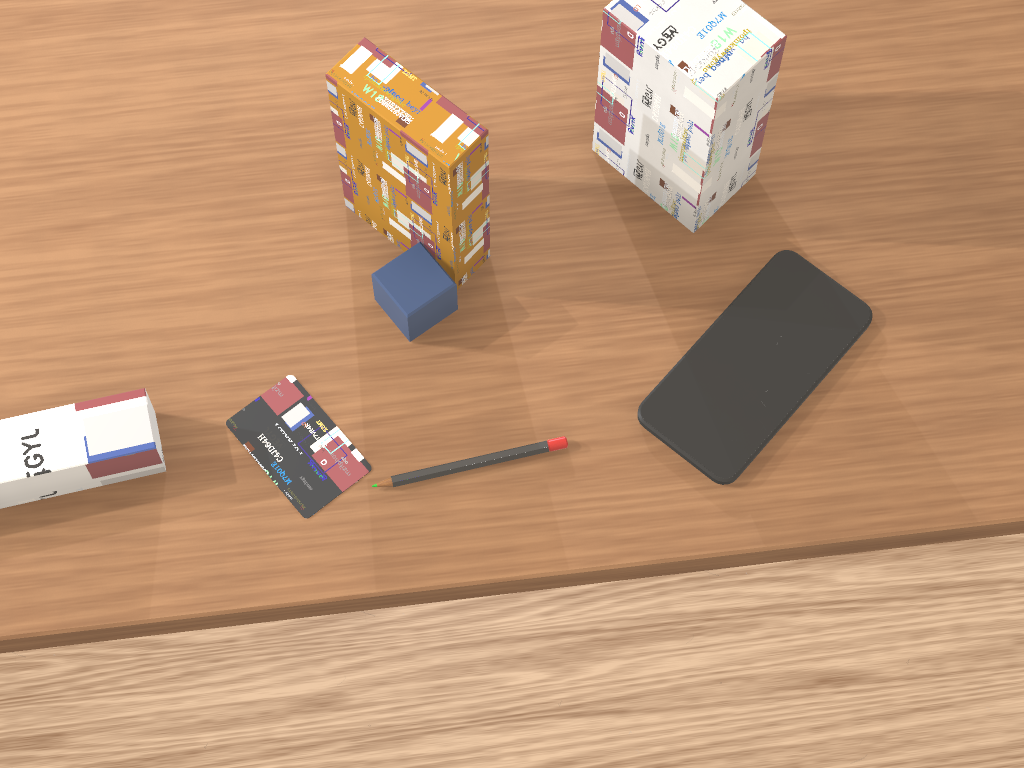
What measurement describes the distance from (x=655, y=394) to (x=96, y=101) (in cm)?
43.8

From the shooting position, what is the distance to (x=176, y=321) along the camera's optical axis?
1297mm

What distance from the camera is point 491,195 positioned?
1335mm

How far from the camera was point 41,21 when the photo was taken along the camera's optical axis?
1.39 m

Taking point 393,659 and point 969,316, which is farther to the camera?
point 393,659

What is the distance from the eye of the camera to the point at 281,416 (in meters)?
1.27

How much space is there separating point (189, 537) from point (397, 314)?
19.3 cm

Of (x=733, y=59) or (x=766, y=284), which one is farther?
(x=766, y=284)

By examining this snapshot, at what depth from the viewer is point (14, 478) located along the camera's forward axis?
1.21m

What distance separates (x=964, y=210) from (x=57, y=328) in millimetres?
607

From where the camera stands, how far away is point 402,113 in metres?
1.17

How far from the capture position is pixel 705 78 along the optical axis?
3.855 feet

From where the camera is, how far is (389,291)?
126.2 centimetres

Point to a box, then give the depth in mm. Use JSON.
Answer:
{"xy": [411, 160], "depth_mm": 1188}

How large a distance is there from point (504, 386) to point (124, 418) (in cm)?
24.1

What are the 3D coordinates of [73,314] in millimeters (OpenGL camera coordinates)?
(-287, 46, -1299)

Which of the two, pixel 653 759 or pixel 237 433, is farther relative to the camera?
pixel 653 759

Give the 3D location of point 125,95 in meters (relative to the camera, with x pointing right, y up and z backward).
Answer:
(-0.266, 0.199, -1.365)
